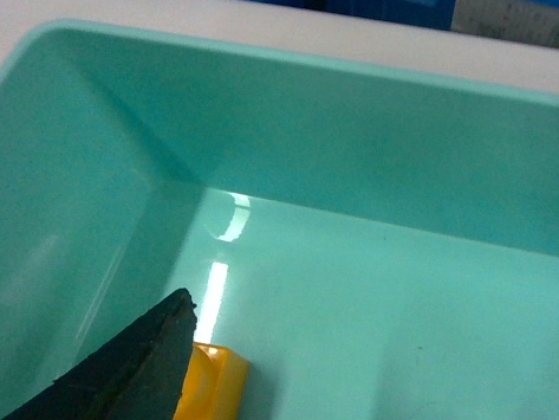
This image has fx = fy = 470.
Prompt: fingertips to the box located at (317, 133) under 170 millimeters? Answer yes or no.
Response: yes

